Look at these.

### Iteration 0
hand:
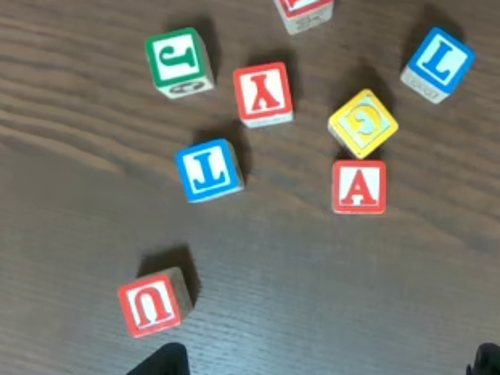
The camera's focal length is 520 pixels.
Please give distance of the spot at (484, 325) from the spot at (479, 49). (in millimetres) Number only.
176

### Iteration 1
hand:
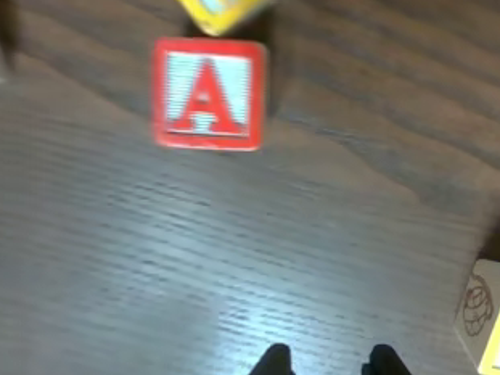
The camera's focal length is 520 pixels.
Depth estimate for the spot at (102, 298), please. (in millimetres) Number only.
202
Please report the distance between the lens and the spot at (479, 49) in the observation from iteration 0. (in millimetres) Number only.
317
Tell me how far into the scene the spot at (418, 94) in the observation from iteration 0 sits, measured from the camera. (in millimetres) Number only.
320
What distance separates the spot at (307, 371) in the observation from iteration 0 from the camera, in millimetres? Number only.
325
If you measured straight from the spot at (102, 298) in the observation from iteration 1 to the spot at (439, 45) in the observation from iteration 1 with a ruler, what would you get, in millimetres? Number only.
151
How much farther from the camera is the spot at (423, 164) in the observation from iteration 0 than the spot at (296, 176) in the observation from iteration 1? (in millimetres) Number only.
136
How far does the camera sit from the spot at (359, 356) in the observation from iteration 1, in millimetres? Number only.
200
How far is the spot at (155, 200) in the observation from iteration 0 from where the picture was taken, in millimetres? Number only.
339
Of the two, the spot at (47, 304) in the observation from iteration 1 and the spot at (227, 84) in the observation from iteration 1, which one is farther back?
spot at (47, 304) in the observation from iteration 1
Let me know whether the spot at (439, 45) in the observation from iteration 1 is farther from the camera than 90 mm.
Yes.
